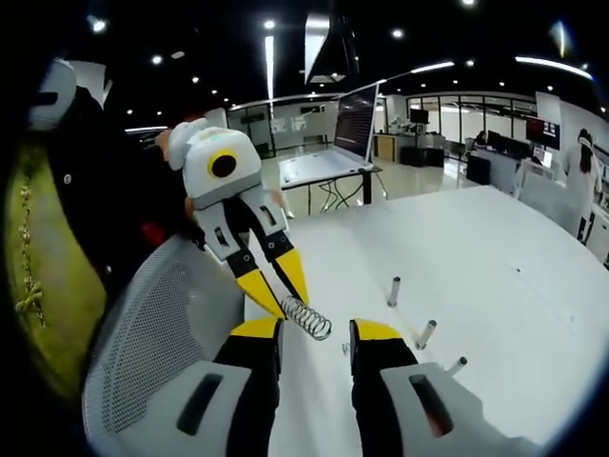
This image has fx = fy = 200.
Operator: Distance of the point at x=164, y=274 from the lens? Report lengths in mm. Just the number.
Robot: 228
Operator: Measure the straight-line distance from the point at x=164, y=274 to the point at x=290, y=147. Report lengths in mm. Just the number.
Robot: 5776
Operator: In this picture, how far from the camera is the point at x=280, y=156? Report lengths in mm. Just the number.
Robot: 5073
Operator: What is the distance between the camera and the point at x=320, y=364? Report lengths in mm. Just the number.
Robot: 232
Operator: Work out which of the point at x=336, y=283 and the point at x=290, y=147 is closer to the camera.
Robot: point at x=336, y=283
Operator: how far between the point at x=320, y=364 and the point at x=333, y=243
Report lengths in mm. Just the number.
Robot: 302
Operator: Which one's nearer, the point at x=333, y=243 or the point at x=233, y=132?
Robot: point at x=233, y=132
Operator: The point at x=280, y=156 and the point at x=336, y=283: distance? Report lengths in mm. Just the number.
Robot: 5241
